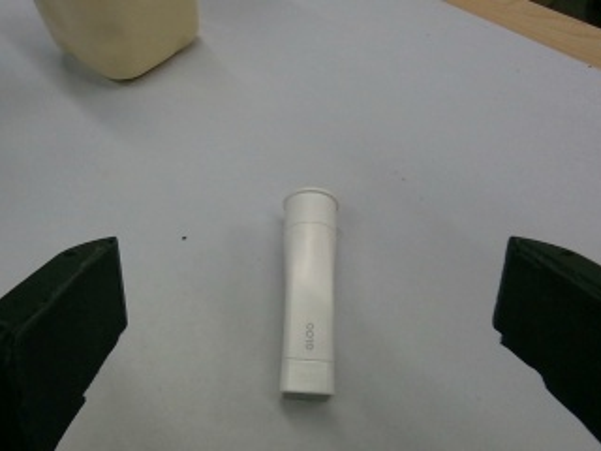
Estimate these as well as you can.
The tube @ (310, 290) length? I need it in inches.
Approximately 3.4 in.
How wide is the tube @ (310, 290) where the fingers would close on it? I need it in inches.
Approximately 0.8 in.
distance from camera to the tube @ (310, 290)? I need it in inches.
Approximately 6.5 in.
